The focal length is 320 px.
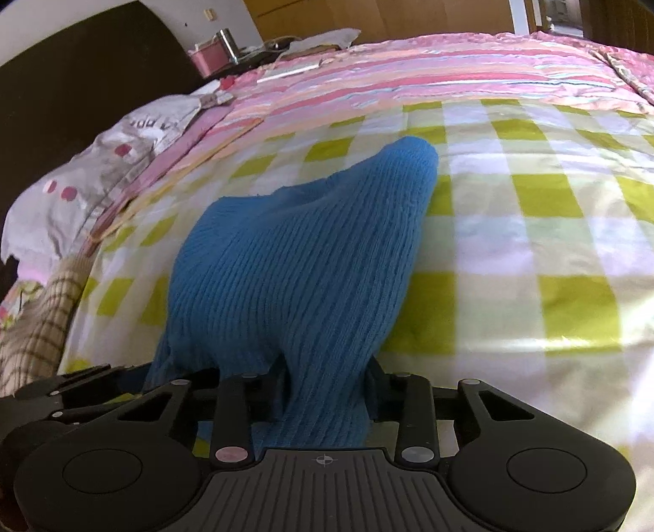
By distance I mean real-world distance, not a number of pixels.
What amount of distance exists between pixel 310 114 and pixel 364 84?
0.465ft

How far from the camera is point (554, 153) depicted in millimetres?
237

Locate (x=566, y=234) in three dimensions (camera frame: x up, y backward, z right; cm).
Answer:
(2.6, -18.2, 17.3)

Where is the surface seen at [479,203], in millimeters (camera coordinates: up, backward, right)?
(50, -227, 120)

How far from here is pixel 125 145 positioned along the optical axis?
564 mm

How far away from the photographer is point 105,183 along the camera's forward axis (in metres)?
0.500

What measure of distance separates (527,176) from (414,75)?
1.320 ft

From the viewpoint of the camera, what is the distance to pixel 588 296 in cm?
14.7

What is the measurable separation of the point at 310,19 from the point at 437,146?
79.24 inches

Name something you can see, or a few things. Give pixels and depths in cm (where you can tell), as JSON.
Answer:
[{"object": "white printed pillow", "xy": [113, 161], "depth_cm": 52.5}, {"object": "plaid cloth", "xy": [36, 331]}]

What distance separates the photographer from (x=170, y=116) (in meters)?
0.653

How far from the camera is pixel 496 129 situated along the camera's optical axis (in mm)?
291

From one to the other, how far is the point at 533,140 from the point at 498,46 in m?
0.561

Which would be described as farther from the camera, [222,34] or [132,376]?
[222,34]

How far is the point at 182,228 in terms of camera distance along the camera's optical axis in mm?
357

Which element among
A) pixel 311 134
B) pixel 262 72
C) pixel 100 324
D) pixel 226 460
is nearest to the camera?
pixel 226 460

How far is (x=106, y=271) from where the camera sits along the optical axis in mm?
370

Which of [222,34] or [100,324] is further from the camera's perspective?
[222,34]
